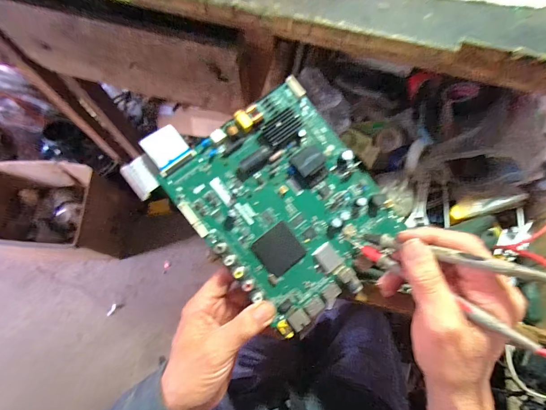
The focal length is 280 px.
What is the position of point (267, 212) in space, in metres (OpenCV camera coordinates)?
(-0.005, 0.007, 0.273)

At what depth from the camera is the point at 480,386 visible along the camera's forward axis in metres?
0.207

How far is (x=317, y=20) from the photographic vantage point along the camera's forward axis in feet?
0.875

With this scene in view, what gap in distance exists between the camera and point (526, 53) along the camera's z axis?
0.830ft

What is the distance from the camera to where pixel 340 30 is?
26.8 centimetres

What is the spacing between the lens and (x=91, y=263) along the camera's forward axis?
986mm

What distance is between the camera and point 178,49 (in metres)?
0.381

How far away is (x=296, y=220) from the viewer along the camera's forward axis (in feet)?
0.903

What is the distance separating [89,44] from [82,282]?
2.866ft

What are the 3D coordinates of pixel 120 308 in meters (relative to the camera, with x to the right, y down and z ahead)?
(-0.517, 0.350, 0.940)

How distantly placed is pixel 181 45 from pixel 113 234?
32.93 inches

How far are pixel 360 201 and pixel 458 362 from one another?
0.145 meters

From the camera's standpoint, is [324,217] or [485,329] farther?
[324,217]

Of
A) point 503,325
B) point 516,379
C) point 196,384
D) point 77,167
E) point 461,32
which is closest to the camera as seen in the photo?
point 503,325

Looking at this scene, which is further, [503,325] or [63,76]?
[63,76]

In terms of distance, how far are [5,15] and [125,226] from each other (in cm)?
71.8

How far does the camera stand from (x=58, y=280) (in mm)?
974

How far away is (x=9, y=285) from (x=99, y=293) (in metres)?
0.364

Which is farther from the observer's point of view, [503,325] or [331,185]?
[331,185]

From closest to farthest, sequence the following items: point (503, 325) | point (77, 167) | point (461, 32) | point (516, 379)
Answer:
point (503, 325) < point (461, 32) < point (516, 379) < point (77, 167)

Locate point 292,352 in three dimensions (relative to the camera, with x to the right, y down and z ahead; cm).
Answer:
(3.2, 23.5, 44.2)

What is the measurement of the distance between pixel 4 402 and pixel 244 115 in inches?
52.44

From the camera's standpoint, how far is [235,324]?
237 millimetres
